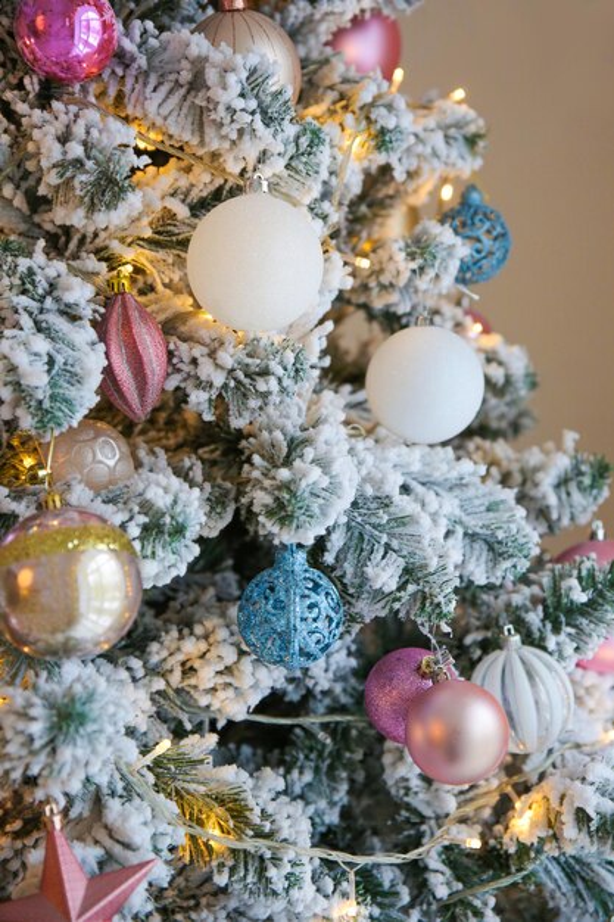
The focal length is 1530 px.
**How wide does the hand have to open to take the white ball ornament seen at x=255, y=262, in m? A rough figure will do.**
0.08 m

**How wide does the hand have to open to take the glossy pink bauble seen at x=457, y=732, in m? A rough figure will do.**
0.06 m

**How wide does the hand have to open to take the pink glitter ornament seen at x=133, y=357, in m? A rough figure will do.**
0.03 m

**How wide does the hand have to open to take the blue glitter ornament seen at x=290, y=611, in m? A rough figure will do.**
0.06 m

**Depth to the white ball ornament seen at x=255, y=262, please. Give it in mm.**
847 mm

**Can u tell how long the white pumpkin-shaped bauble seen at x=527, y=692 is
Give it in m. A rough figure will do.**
0.08 m

